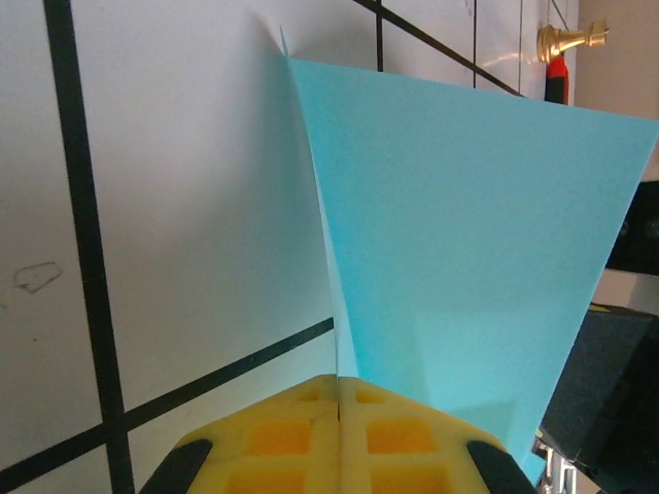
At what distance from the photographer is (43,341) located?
0.064 m

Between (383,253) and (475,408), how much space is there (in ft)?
0.192

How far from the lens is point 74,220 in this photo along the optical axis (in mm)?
67

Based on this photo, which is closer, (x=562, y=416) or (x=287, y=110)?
(x=287, y=110)

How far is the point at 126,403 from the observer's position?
0.075 metres

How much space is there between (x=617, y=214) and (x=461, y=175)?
0.047m

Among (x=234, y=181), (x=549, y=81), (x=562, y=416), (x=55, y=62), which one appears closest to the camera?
(x=55, y=62)

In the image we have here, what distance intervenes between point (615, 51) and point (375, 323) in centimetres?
61.5

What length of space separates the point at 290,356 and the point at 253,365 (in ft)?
0.045

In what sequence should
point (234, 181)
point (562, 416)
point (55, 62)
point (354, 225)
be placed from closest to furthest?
point (55, 62)
point (234, 181)
point (354, 225)
point (562, 416)

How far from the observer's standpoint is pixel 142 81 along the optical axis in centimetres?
7.4

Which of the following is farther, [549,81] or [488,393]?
[549,81]

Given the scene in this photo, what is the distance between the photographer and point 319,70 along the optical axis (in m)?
0.105

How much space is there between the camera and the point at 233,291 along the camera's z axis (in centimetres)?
9.4

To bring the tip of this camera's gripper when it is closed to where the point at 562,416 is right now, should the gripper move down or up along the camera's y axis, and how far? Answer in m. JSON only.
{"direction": "down", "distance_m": 0.027}

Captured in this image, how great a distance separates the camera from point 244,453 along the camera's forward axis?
6.2cm

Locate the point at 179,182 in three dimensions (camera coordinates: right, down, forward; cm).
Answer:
(-3.0, -1.3, 8.1)

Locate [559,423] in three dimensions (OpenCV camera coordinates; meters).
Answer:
(0.085, 0.064, 0.148)

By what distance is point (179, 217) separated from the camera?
0.082 m

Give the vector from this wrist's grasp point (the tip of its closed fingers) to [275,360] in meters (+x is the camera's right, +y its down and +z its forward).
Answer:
(-0.015, -0.005, 0.013)

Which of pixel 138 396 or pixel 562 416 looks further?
pixel 562 416

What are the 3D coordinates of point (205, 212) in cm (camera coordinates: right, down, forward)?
(-2.6, -0.8, 8.7)

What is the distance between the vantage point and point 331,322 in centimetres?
12.5

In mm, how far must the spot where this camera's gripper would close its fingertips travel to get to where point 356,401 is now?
18

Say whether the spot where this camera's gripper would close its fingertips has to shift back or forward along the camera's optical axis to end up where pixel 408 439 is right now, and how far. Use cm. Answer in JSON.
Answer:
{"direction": "back", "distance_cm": 2.2}

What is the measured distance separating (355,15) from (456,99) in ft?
0.149
